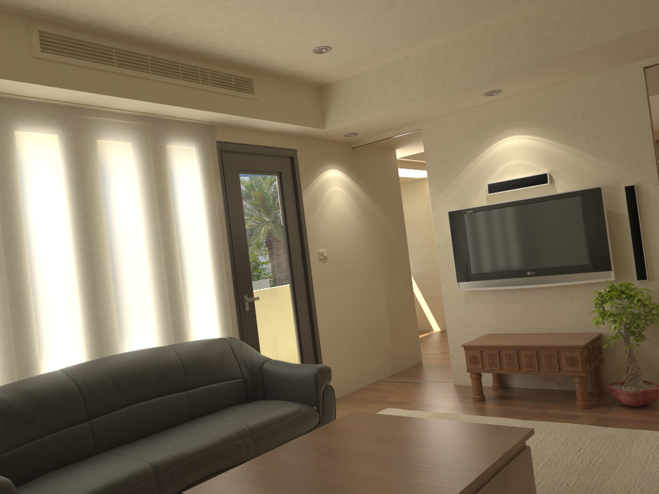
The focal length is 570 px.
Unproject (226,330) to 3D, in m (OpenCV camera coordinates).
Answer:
(-0.84, 0.67, 4.62)

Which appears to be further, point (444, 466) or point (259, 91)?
point (259, 91)

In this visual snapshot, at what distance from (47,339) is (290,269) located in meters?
2.31

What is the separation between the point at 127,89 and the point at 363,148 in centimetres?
314

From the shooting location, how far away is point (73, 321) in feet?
12.0

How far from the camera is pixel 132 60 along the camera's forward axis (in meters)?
4.05

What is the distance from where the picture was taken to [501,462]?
2.32m

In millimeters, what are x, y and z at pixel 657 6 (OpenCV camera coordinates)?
(2096, -1537, 3649)

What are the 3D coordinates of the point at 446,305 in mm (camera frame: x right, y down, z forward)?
(1146, 578, 5601)

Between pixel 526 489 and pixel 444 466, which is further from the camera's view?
pixel 526 489

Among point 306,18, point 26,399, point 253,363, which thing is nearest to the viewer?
point 26,399

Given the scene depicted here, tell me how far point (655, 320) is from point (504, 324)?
4.25 feet

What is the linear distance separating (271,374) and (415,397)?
1.75m

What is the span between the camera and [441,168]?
18.2ft

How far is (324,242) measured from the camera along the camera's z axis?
5727 millimetres

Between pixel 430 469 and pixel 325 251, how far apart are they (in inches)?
140

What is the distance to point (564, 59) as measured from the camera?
4.14m

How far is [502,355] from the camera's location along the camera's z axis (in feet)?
15.5

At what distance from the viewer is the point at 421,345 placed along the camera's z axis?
320 inches

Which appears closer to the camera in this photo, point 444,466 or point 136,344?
point 444,466

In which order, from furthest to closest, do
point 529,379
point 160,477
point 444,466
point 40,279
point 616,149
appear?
point 529,379
point 616,149
point 40,279
point 160,477
point 444,466

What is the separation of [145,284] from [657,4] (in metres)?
3.90

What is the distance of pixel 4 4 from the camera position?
125 inches
